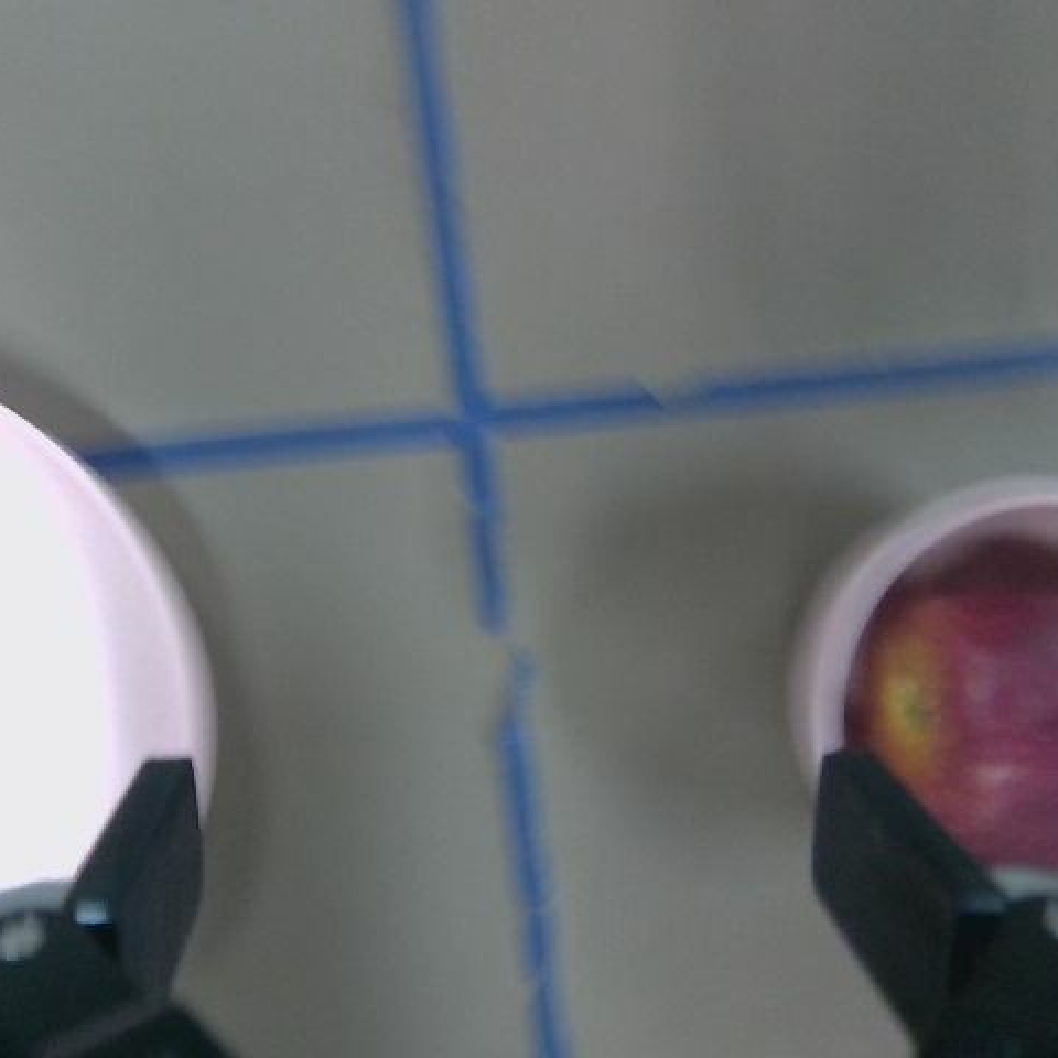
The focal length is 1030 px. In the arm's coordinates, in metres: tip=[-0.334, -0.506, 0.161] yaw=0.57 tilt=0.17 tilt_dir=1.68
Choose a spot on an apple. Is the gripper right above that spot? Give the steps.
Apple: pixel (981, 695)
Spot straight below the gripper: (442, 626)
Error right in the image ≈ 0.131 m
Error up in the image ≈ -0.011 m
Image right, in the arm's axes = (cos(yaw), sin(yaw)) = (cos(0.57), sin(0.57)) = (0.842, 0.540)
Image up, in the arm's axes = (-sin(yaw), cos(yaw)) = (-0.540, 0.842)
Move = error right × image right + error up × image up = 0.131 × (0.842, 0.540) + (-0.011) × (-0.540, 0.842) = (0.116, 0.061) m
Target = tip + move = (-0.334, -0.506) + (0.116, 0.061) = (-0.218, -0.445) m
Length of the move = √(0.116² + 0.061²) = 0.131 m
Lined up (within 0.02 m)? 0.131 ≥ 0.02, so no
